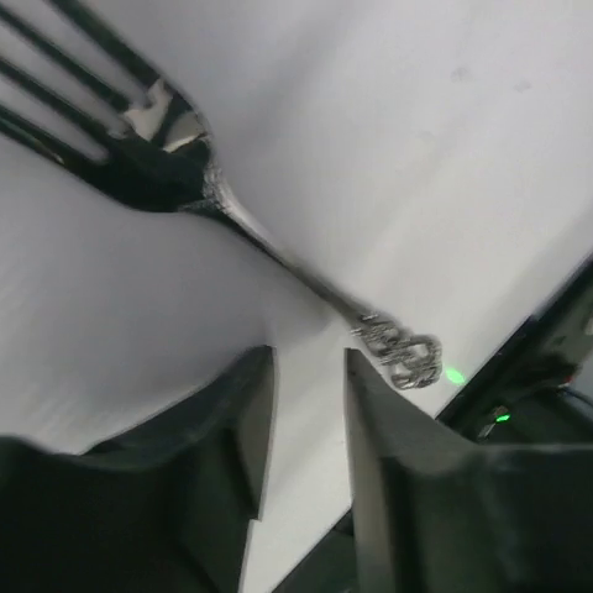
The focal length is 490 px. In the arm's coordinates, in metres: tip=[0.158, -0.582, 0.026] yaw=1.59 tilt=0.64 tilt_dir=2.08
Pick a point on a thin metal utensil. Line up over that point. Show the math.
Thin metal utensil: pixel (161, 167)
Where the gripper would land: (303, 349)
Gap right in the image ≈ -0.034 m
Gap up in the image ≈ 0.066 m
Image right, in the arm's axes = (cos(yaw), sin(yaw)) = (cos(1.59), sin(1.59)) = (-0.019, 1.000)
Image up, in the arm's axes = (-sin(yaw), cos(yaw)) = (-1.000, -0.019)
Move = gap right × image right + gap up × image up = -0.034 × (-0.019, 1.000) + 0.066 × (-1.000, -0.019) = (-0.065, -0.035) m
New position = tip + move = (0.158, -0.582) + (-0.065, -0.035) = (0.093, -0.617) m
Distance to move = √((-0.065)² + (-0.035)²) = 0.074 m
Lined up before moving (within 0.02 m)? 0.074 ≥ 0.02, so no
